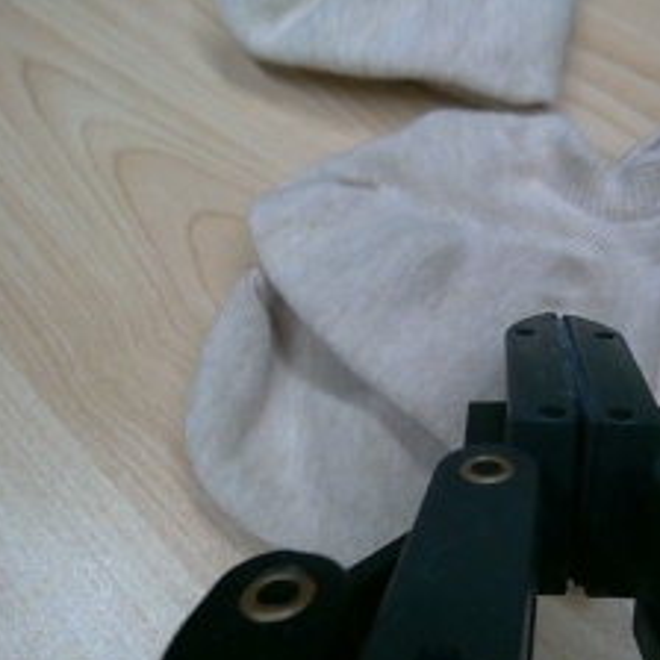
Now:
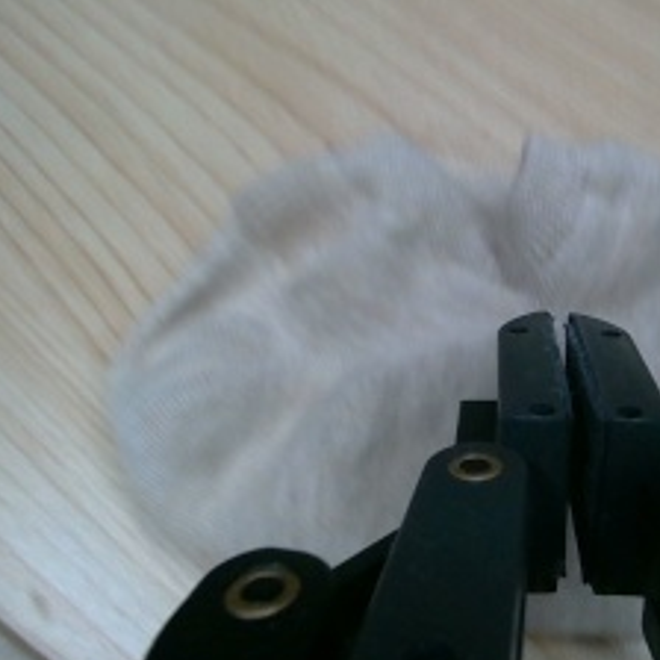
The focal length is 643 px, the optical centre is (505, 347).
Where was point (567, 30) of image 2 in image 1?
out of view
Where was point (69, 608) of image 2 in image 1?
[183, 113]
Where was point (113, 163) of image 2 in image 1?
out of view
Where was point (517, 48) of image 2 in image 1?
out of view
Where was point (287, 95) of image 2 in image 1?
out of view
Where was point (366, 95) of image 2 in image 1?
out of view
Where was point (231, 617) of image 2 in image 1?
on the gripper
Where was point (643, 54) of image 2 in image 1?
out of view
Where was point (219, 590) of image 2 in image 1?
on the gripper
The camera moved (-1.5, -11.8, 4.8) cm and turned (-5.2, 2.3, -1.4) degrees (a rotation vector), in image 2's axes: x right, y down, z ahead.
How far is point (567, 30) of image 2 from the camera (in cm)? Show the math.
In image 1: out of view, so can't triangulate
Depth ≈ 16.9 cm
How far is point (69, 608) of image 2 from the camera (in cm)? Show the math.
In image 1: (183, 113)
Lens distortion: small
With the camera's turn undone = (183, 113) rotated by (5.2, -2.3, 1.4) degrees = (143, 30)
Parallax in y = 30 − 608 = -578 px
Pixels from centre = 30 − 347 = -317 px
Depth = (focal length × move down − pixels from centre × move ahead) ÷ parallax = (643 × (-11.8) − (-317) × 4.8) ÷ (-578) = (-7587.4 − (-1521.6)) ÷ (-578) = -6065.8 ÷ (-578) = 10.5 cm
